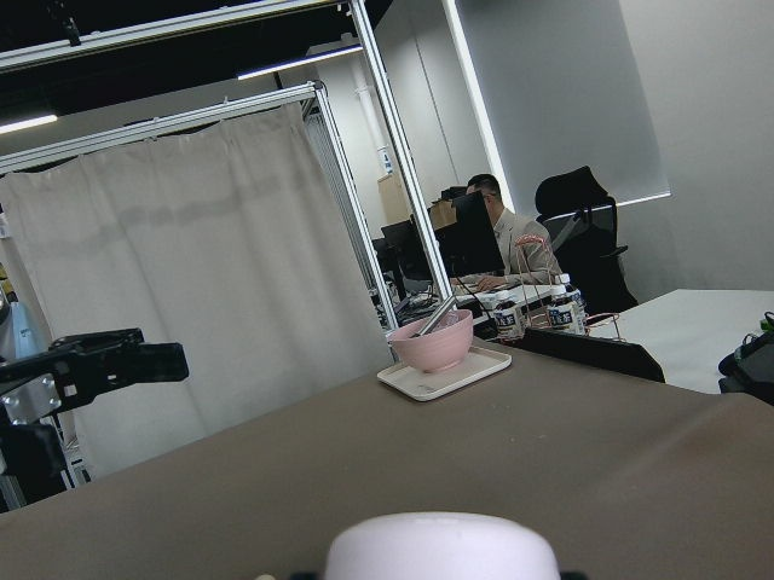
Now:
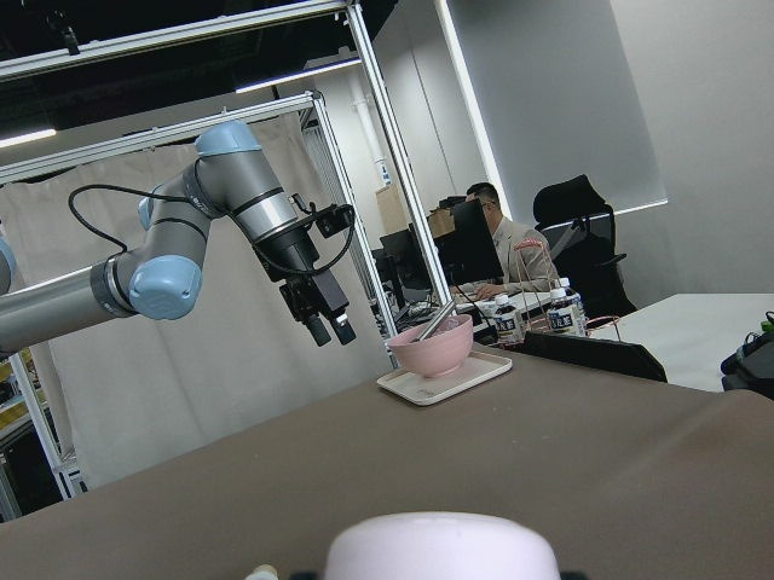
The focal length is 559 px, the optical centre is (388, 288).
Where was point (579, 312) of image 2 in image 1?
[579, 308]
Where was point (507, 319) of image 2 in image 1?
[507, 315]
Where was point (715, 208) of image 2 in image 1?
[717, 201]
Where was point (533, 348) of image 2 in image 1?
[533, 345]
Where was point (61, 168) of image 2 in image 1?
[62, 158]
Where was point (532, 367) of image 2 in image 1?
[531, 364]
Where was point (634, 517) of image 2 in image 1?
[629, 521]
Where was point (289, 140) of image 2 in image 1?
[291, 130]
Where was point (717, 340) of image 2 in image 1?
[716, 338]
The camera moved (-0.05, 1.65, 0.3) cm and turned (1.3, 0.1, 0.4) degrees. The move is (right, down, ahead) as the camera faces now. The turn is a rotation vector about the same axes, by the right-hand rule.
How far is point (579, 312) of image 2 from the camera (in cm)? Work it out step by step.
Same point in image 1: (579, 308)
Lens distortion: small
Without the rotation = (579, 308) rotated by (-1.3, -0.1, -0.4) degrees = (578, 319)
Disparity in y = 319 - 312 = 7 px, too small to triangulate
Estimated depth: about 115.8 cm
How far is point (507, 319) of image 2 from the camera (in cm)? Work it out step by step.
Same point in image 1: (507, 315)
Lens distortion: small
Without the rotation = (507, 315) rotated by (-1.3, -0.1, -0.4) degrees = (506, 327)
Disparity in y = 327 - 319 = 8 px, too small to triangulate
Estimated depth: about 127.7 cm
